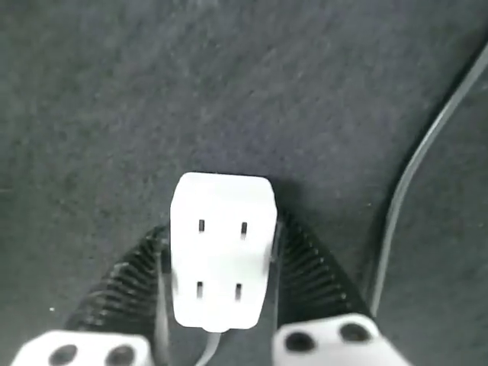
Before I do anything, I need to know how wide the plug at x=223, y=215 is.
I'd say 3.0 centimeters.
